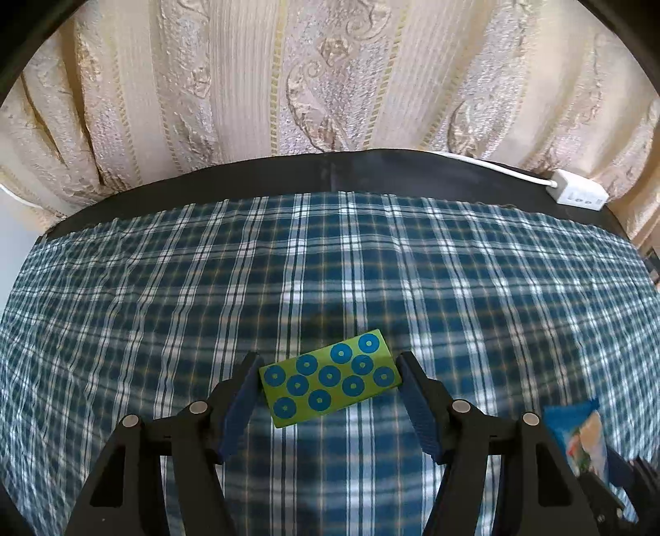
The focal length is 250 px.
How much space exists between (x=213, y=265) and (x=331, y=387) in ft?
0.348

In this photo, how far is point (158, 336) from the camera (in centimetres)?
12.2

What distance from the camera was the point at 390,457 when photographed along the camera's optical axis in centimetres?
9.0

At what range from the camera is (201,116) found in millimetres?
203

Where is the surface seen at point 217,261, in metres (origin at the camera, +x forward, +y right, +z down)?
(0.152, -0.074, -0.019)

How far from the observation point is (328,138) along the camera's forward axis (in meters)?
0.245

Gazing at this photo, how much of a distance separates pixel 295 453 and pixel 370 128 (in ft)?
0.960

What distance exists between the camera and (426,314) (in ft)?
0.421

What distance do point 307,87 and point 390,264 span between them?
204 mm

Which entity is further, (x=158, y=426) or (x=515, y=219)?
(x=515, y=219)

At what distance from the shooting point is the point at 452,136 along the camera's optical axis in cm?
23.9

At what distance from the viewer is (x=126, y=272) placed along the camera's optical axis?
149mm

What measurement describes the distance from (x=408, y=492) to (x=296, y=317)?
0.101 m

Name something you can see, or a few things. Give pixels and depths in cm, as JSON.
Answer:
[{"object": "plaid cloth", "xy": [330, 268], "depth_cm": 14.6}, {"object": "green card", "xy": [330, 383], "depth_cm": 10.4}]

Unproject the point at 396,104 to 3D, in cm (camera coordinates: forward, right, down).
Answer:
(21.3, 6.9, -19.9)

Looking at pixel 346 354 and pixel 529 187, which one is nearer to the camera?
pixel 346 354

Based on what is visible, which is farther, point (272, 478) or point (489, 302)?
point (489, 302)

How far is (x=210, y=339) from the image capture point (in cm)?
12.2
